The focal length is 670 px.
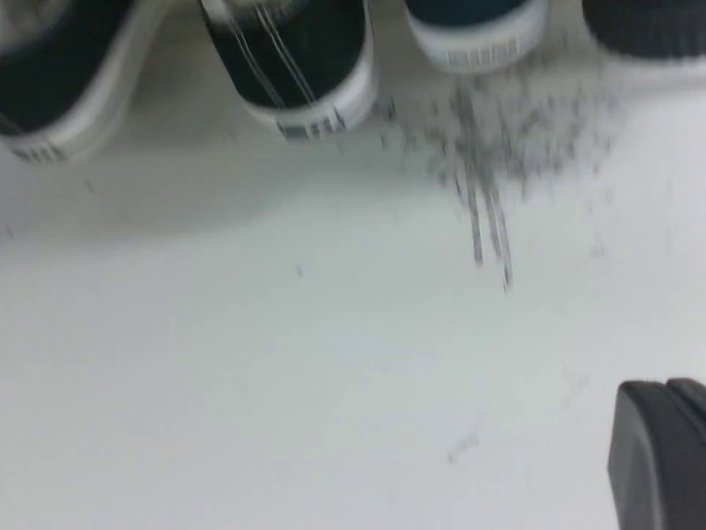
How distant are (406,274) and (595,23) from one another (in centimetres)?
15.6

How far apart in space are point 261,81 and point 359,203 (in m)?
0.094

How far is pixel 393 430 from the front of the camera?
0.324m

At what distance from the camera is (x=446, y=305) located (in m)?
0.350

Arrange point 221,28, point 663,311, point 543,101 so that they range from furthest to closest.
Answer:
point 543,101 → point 221,28 → point 663,311

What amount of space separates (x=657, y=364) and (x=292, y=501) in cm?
18.4

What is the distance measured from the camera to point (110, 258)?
44.7cm

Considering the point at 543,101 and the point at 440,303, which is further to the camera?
the point at 543,101

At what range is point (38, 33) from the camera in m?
0.389

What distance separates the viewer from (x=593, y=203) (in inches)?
13.90

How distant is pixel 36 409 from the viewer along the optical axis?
0.401 metres

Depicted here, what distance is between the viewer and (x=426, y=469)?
31.0 centimetres

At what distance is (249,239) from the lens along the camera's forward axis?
41.7 centimetres

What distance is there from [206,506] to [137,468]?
0.157 ft

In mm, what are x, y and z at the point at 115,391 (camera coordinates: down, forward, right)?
(72, 389, -135)

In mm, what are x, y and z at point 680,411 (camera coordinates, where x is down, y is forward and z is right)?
(21, 94, 47)

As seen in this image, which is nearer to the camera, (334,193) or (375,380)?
(375,380)

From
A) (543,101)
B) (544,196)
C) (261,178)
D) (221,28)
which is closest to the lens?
(221,28)

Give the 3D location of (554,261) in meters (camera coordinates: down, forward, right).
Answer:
(-0.002, 0.343, 0.105)

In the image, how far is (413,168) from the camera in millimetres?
406

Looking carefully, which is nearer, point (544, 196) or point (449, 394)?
point (449, 394)

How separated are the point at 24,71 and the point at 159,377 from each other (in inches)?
7.35

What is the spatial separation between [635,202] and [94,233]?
0.344 meters
